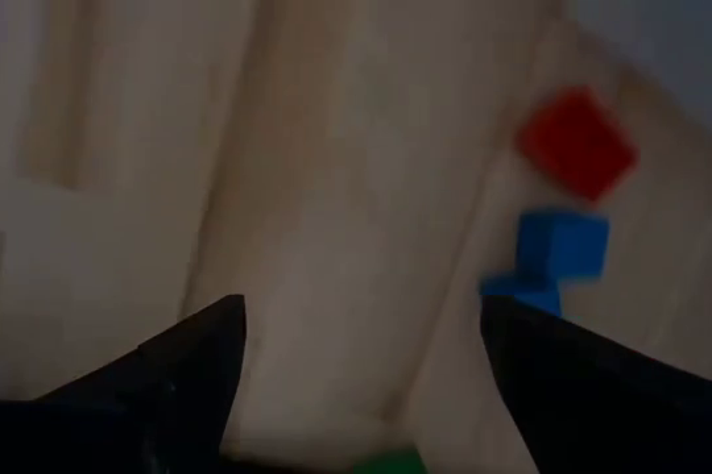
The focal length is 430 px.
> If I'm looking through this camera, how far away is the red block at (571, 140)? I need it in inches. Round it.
approx. 8 in
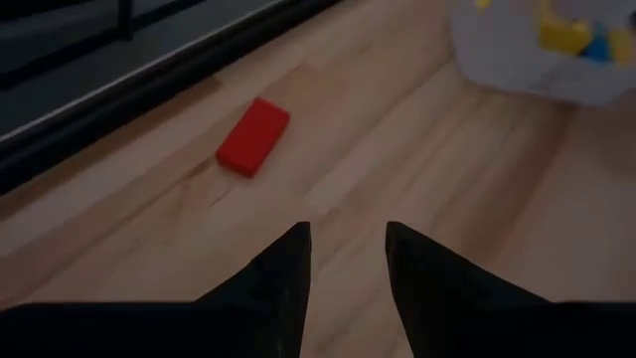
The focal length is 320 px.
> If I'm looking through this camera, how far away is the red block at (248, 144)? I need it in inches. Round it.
approx. 10 in
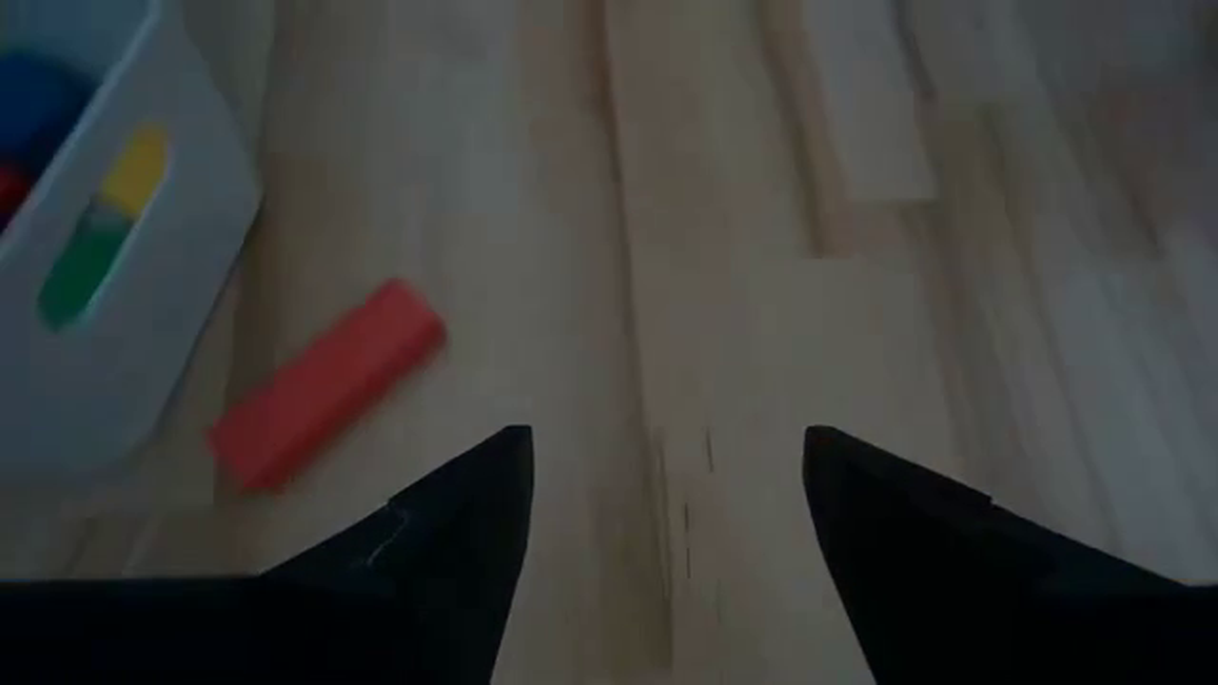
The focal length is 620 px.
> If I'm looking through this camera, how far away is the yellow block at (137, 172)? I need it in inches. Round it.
approx. 6 in
